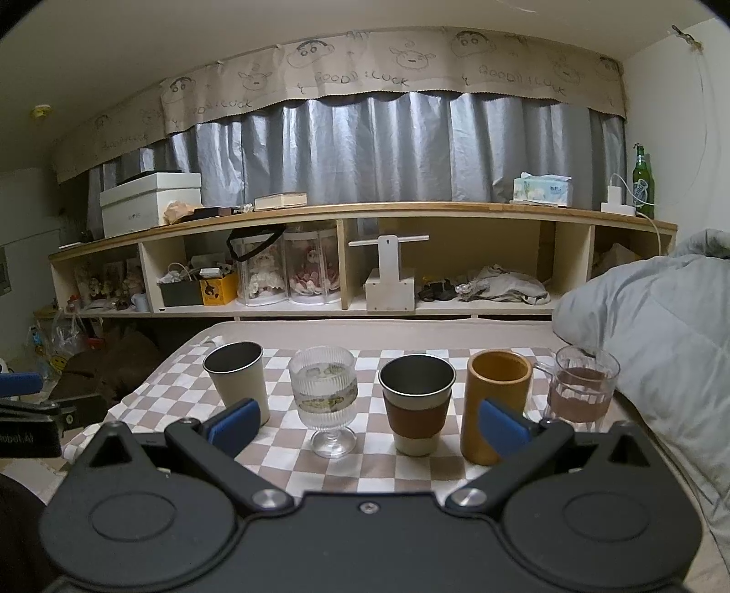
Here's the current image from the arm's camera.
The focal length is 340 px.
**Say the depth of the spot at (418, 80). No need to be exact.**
~36 inches.

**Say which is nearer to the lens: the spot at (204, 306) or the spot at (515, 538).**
The spot at (515, 538).

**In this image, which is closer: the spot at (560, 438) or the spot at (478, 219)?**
The spot at (560, 438).

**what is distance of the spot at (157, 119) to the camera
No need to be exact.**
~41 inches.

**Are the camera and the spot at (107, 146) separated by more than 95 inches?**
No.

